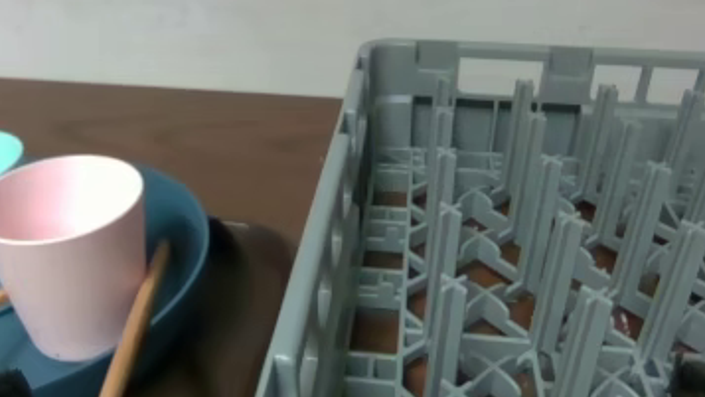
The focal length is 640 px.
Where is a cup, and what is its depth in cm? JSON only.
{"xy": [60, 212], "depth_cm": 32.8}
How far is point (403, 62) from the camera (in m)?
0.46
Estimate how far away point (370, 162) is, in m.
0.46
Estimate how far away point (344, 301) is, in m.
0.32
